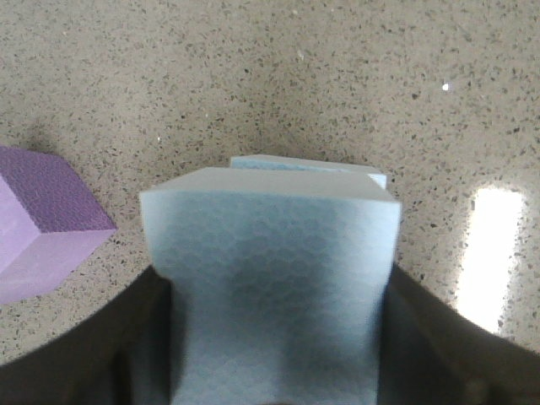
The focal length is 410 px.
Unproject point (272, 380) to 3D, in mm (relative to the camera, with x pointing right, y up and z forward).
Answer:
(0, -47, 99)

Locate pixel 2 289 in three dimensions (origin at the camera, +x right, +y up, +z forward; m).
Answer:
(-0.133, -0.053, 0.207)

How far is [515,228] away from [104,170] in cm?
22.7

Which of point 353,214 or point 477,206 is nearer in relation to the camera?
point 353,214

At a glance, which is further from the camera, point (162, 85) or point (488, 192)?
point (162, 85)

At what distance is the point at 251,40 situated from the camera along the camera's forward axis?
239 millimetres

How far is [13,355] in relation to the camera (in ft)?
0.838

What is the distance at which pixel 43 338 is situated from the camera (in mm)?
252

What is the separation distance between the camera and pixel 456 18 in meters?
0.215

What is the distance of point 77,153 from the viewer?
258 millimetres

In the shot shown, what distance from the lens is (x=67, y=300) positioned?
0.821ft

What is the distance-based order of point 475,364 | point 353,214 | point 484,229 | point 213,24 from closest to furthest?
point 475,364
point 353,214
point 484,229
point 213,24

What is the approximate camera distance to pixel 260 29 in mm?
238

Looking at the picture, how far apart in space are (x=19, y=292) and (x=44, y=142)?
0.094 meters

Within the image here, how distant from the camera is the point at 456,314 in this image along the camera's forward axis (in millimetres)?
84

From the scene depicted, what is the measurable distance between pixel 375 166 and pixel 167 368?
15.2cm

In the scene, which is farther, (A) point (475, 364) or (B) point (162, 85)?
(B) point (162, 85)

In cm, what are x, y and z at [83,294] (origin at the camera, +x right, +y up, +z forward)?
(-11.2, -6.6, 24.8)

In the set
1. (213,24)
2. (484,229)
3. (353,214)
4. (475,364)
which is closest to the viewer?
(475,364)

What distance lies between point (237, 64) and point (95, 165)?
0.348 ft

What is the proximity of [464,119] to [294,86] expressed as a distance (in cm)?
8.9

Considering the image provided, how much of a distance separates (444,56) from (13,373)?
0.721ft

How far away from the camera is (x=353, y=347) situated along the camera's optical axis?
9.7cm
